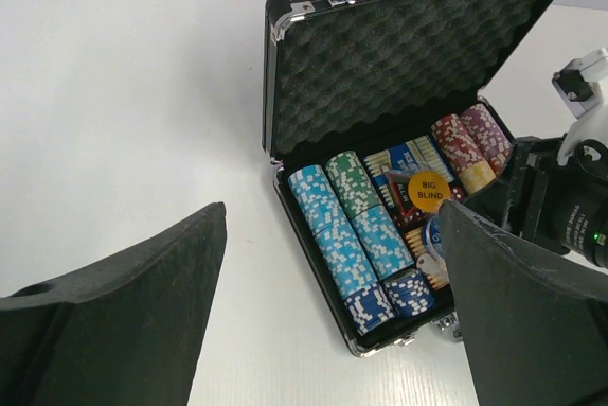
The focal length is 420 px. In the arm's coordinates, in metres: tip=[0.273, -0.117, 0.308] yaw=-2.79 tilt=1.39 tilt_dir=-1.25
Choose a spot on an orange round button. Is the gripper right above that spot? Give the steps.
Orange round button: pixel (429, 188)
Going straight down, the gripper lands at: (282, 325)
Offset right in the image ~ 0.150 m
Offset up in the image ~ 0.138 m
Image right, in the arm's axes = (cos(yaw), sin(yaw)) = (cos(-2.79), sin(-2.79)) = (-0.939, -0.344)
Image up, in the arm's axes = (-sin(yaw), cos(yaw)) = (0.344, -0.939)
Move = offset right * image right + offset up * image up = 0.150 * (-0.939, -0.344) + 0.138 * (0.344, -0.939) = (-0.093, -0.181) m
New position = tip + move = (0.273, -0.117) + (-0.093, -0.181) = (0.180, -0.298) m
Length of the move = sqrt((-0.093)**2 + (-0.181)**2) = 0.203 m
Lined up (within 0.02 m)? 0.203 >= 0.02, so no
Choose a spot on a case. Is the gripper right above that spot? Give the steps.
Case: pixel (377, 54)
Going straight down, the gripper lands at: (282, 325)
Offset right in the image ~ 0.062 m
Offset up in the image ~ 0.204 m
Image right, in the arm's axes = (cos(yaw), sin(yaw)) = (cos(-2.79), sin(-2.79)) = (-0.939, -0.344)
Image up, in the arm's axes = (-sin(yaw), cos(yaw)) = (0.344, -0.939)
Move = offset right * image right + offset up * image up = 0.062 * (-0.939, -0.344) + 0.204 * (0.344, -0.939) = (0.012, -0.213) m
New position = tip + move = (0.273, -0.117) + (0.012, -0.213) = (0.285, -0.330) m
Length of the move = sqrt(0.012**2 + (-0.213)**2) = 0.213 m
Lined up (within 0.02 m)? 0.213 >= 0.02, so no
